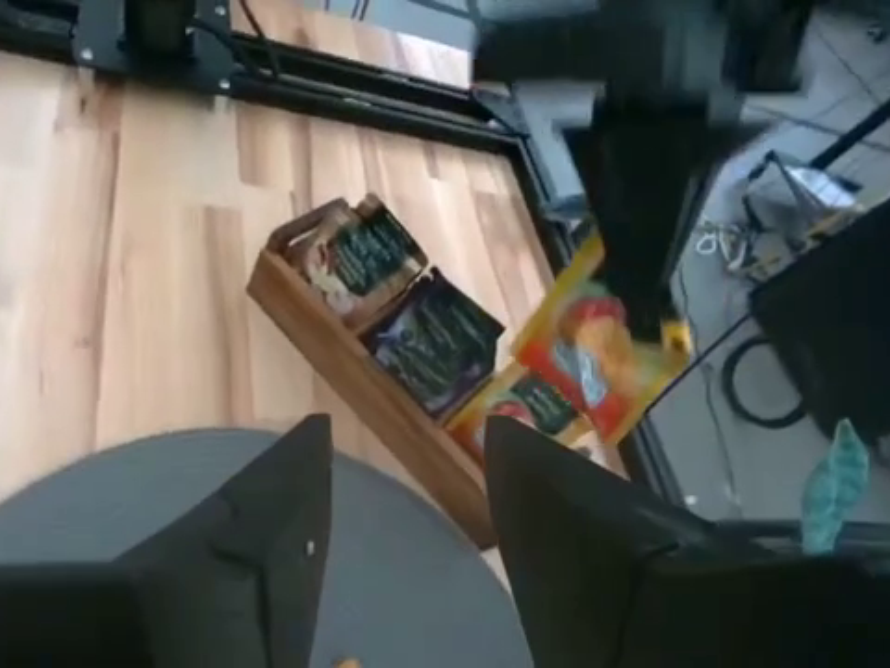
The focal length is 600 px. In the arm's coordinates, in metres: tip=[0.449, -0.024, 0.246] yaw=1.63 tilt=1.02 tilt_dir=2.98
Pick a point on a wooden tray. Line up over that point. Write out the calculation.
Wooden tray: pixel (382, 394)
Spot straight below the gripper: (205, 645)
Error right in the picture ≈ 0.084 m
Error up in the picture ≈ 0.144 m
Picture right, in the arm's axes = (cos(yaw), sin(yaw)) = (cos(1.63), sin(1.63)) = (-0.059, 0.998)
Picture up, in the arm's axes = (-sin(yaw), cos(yaw)) = (-0.998, -0.059)
Move = error right × picture right + error up × picture up = 0.084 × (-0.059, 0.998) + 0.144 × (-0.998, -0.059) = (-0.149, 0.075) m
Goal = tip + move = (0.449, -0.024) + (-0.149, 0.075) = (0.300, 0.051) m
Length of the move = √((-0.149)² + 0.075²) = 0.167 m
Lined up before the move (within 0.02 m)? 0.167 ≥ 0.02, so no
